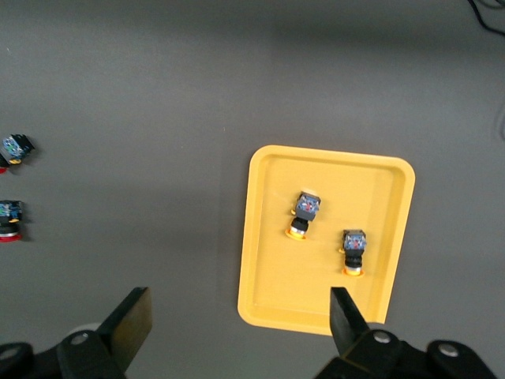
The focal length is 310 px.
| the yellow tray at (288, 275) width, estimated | 27 centimeters |
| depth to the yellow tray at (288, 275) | 57 centimeters |
